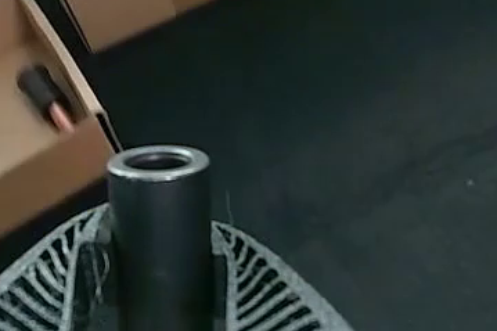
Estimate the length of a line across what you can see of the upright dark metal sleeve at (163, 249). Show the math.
Actual size ≈ 1.9 cm
Opposite edges: (114, 252), (211, 247)
Size in the image = √((211 − 114)² + (252 − 247)²) = 97 px
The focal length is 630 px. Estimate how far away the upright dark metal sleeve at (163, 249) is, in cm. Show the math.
Depth = focal length × actual size / size in the image = 630 × 1.9 / 97 = 12.3 cm
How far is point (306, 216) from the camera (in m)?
0.290
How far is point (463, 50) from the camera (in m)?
0.328
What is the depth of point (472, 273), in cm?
24.8
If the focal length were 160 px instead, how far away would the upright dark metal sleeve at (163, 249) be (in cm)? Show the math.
Depth = focal length × actual size / size in the image = 160 × 1.9 / 97 = 3.1 cm
